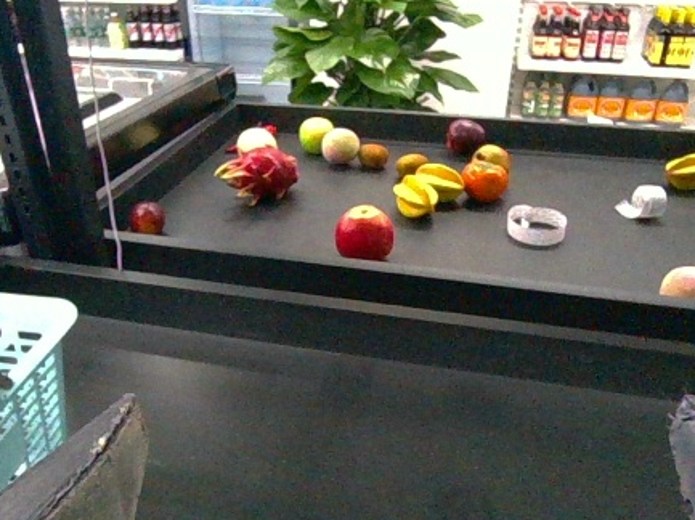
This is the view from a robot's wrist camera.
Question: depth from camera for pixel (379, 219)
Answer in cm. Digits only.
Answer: 106.1

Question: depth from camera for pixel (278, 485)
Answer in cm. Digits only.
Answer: 65.0

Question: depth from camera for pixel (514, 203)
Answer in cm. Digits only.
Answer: 126.0

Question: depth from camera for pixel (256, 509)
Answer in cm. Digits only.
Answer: 62.3

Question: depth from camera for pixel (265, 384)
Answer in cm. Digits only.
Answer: 78.3

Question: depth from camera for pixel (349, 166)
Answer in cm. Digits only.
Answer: 143.6

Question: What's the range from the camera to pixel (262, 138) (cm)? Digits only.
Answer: 140.5

